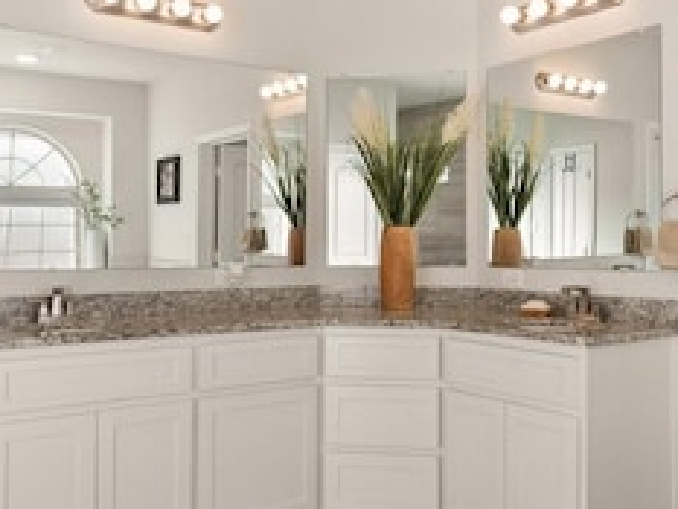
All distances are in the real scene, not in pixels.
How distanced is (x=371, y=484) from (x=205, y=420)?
733 millimetres

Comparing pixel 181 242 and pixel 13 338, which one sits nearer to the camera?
pixel 13 338

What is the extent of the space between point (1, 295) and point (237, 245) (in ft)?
3.34

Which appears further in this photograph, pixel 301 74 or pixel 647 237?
pixel 301 74

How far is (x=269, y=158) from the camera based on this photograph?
12.1ft

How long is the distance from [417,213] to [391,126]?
0.44m

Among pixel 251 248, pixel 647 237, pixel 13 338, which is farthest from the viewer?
pixel 251 248

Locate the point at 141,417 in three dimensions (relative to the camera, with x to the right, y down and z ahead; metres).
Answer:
(-0.68, 0.56, 2.77)

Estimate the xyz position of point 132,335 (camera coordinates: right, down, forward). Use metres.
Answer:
(-0.71, 0.28, 2.76)

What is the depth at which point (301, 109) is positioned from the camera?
3778 millimetres

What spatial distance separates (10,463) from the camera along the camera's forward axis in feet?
8.33

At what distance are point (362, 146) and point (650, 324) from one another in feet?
4.68

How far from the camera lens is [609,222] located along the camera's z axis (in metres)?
3.25

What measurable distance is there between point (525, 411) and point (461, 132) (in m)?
1.34

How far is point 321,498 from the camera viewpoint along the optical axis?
323 cm

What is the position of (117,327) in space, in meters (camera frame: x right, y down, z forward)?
(-0.79, 0.26, 2.86)

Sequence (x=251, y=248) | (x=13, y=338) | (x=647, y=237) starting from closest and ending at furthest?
(x=13, y=338) → (x=647, y=237) → (x=251, y=248)

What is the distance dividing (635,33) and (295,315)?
1802 mm

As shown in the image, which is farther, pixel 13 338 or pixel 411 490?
pixel 411 490

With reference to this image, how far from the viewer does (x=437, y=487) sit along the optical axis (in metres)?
3.15

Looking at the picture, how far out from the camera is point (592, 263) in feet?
10.8

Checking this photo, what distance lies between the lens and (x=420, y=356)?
10.3 ft

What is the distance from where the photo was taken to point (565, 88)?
134 inches
